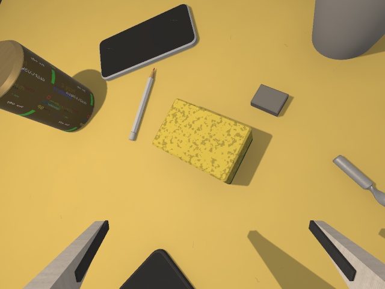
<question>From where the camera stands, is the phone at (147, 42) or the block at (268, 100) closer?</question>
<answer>The block.</answer>
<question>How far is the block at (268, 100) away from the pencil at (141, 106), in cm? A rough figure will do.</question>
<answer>16 cm.</answer>
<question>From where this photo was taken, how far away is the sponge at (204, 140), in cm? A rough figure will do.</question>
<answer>21 cm.</answer>
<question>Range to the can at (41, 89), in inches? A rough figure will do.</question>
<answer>9 in.</answer>
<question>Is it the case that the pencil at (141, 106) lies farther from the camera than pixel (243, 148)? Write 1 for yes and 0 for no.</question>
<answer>1</answer>
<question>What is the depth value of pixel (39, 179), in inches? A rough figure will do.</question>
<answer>12 in.</answer>
